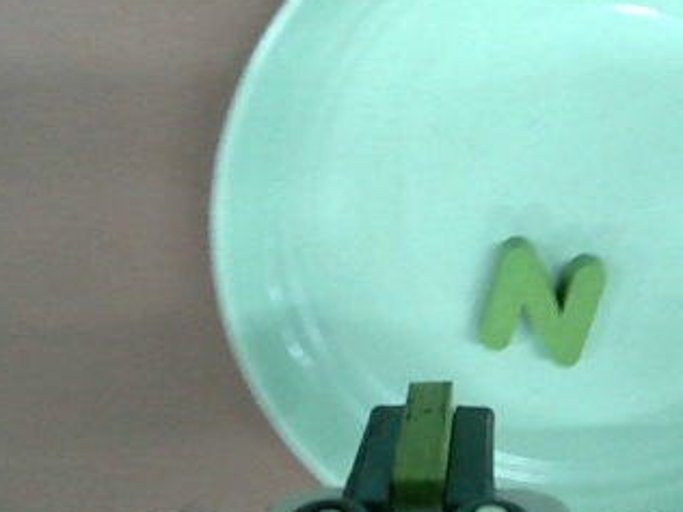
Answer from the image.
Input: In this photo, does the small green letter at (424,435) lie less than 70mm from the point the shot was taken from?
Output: no
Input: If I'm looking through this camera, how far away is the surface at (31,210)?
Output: about 246mm
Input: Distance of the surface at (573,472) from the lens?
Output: about 249mm
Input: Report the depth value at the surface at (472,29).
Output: about 210mm
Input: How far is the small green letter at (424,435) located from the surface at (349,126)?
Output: about 98mm
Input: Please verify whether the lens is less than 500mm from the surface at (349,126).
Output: yes
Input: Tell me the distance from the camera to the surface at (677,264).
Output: about 227mm
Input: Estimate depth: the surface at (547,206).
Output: about 225mm
